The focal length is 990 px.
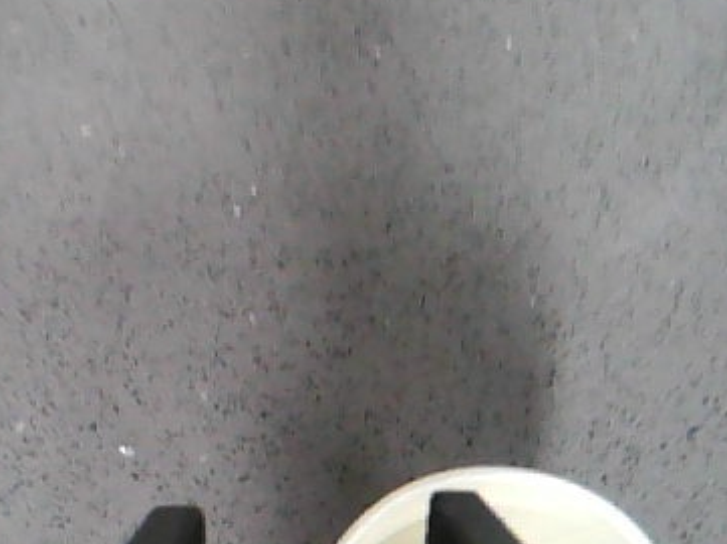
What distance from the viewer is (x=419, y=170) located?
1.321 feet

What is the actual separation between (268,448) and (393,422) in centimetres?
4.7

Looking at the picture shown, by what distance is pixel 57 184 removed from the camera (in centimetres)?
39.0

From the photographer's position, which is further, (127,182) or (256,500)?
(127,182)

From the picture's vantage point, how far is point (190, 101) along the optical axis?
40.6cm

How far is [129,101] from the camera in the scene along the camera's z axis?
1.327 ft

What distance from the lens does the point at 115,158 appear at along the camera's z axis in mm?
396

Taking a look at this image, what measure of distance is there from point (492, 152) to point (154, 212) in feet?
0.45

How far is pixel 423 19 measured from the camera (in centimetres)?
42.6

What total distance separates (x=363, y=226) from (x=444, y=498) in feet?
0.91

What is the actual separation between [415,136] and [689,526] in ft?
0.59

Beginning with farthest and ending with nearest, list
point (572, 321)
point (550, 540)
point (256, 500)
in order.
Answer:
point (572, 321)
point (256, 500)
point (550, 540)

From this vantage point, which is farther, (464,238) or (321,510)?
(464,238)

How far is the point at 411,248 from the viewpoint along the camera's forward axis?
1.285 feet

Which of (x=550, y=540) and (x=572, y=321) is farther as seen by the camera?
(x=572, y=321)

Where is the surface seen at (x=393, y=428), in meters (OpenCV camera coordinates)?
(0.011, 0.058, 0.369)

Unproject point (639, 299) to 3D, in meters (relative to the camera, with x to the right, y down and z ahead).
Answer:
(0.106, 0.011, 0.390)

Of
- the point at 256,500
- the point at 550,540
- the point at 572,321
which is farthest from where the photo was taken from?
the point at 572,321

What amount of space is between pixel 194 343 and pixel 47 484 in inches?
2.89

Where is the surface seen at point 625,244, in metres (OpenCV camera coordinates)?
(0.102, -0.010, 0.397)

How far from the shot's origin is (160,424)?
0.36 meters

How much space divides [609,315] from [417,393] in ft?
0.26

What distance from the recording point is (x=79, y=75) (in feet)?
1.33
